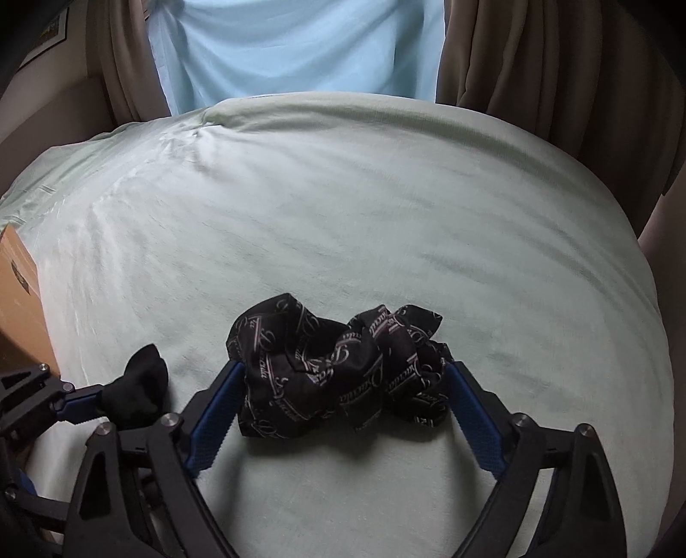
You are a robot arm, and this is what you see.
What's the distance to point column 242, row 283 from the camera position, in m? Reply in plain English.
In this image, the depth of point column 242, row 283 is roughly 0.147m.
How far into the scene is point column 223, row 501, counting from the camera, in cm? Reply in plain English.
Point column 223, row 501 appears at a camera distance of 7.4cm.
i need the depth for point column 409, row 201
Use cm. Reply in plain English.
Point column 409, row 201 has a depth from the camera of 19.4cm.
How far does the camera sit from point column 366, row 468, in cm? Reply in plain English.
Along the camera's viewing axis, point column 366, row 468 is 8.6cm out.
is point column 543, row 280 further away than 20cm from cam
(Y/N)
N.
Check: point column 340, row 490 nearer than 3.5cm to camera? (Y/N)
N.
